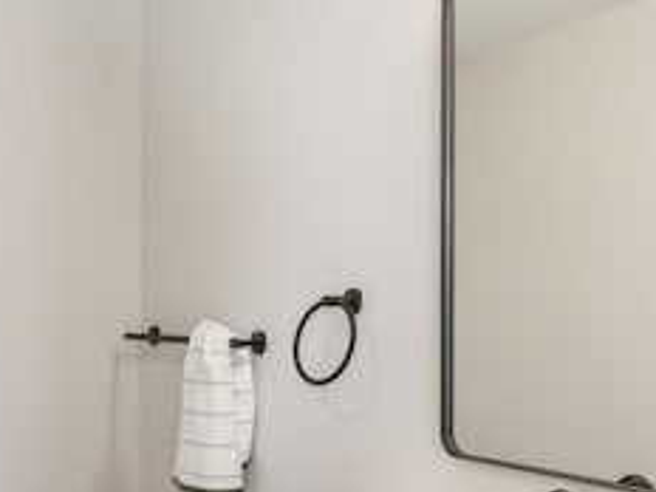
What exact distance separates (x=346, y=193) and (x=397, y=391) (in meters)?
0.44

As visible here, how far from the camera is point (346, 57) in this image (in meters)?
1.85

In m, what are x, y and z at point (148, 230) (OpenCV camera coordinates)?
(-0.53, -0.04, 2.57)

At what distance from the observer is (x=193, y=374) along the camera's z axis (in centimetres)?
205

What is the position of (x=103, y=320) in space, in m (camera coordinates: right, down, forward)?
(-0.66, 0.22, 2.51)

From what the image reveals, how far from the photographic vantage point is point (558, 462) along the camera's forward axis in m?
1.36

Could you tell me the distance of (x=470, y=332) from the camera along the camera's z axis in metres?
1.52

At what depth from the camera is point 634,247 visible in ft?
4.29

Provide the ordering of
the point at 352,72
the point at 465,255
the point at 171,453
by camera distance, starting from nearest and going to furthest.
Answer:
1. the point at 465,255
2. the point at 352,72
3. the point at 171,453

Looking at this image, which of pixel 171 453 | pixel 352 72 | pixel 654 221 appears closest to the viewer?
pixel 654 221

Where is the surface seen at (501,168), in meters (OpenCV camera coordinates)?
(0.30, -0.13, 1.50)

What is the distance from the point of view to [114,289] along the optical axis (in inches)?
99.8

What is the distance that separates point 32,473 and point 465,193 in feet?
4.94

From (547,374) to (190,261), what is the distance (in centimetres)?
121

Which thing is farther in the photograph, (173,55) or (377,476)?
(173,55)

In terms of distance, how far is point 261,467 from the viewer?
6.68 ft

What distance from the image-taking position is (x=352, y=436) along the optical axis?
1772mm

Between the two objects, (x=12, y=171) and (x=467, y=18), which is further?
(x=12, y=171)

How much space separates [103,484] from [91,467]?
0.06m

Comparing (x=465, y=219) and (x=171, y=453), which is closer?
(x=465, y=219)

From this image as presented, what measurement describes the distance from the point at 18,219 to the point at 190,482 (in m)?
0.91

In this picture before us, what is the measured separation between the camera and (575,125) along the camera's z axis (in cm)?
141

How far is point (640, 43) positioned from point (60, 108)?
168 cm
